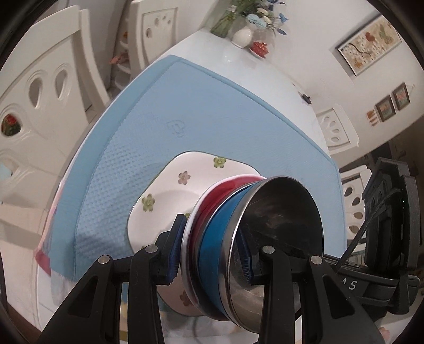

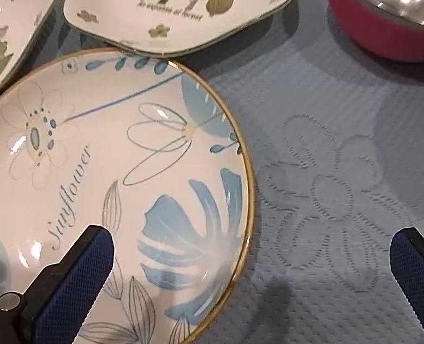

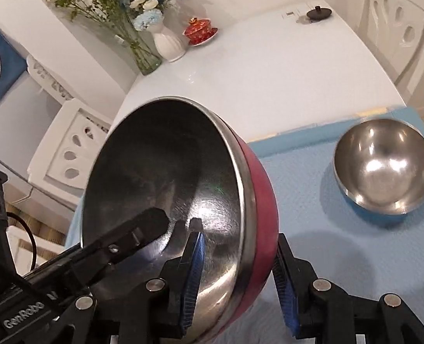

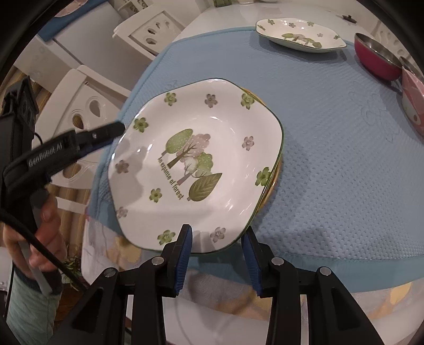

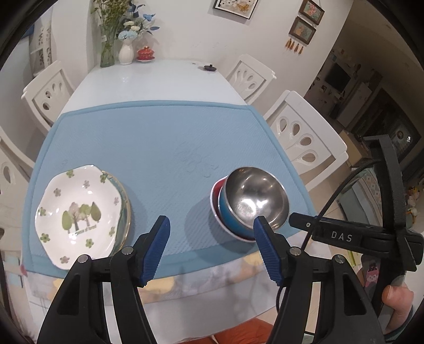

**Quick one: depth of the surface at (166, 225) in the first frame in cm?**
The depth is 14.6 centimetres.

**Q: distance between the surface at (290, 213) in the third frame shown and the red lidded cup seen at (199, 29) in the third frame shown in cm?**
Around 65.8 centimetres, point to point.

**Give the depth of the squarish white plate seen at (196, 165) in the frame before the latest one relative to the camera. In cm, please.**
It's 16.1 centimetres away.

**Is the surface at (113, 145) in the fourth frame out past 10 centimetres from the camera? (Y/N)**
Y

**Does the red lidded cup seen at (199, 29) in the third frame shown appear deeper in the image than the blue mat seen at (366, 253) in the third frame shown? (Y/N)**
Y

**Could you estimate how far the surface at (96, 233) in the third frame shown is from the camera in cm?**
The depth is 14.5 centimetres.

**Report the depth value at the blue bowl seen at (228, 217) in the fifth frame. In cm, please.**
I'd say 21.8 centimetres.

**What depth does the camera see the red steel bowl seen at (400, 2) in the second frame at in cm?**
20.6 centimetres from the camera.

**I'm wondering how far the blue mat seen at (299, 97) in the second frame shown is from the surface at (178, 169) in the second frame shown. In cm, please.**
About 8.9 centimetres.

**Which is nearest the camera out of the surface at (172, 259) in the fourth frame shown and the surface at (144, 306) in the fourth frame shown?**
Should be the surface at (144, 306) in the fourth frame shown.

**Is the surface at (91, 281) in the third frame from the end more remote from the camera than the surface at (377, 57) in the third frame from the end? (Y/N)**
N

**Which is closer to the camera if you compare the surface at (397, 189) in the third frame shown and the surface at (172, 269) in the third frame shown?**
The closer one is the surface at (172, 269) in the third frame shown.

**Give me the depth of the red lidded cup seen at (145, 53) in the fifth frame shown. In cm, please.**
Roughly 64.6 centimetres from the viewpoint.

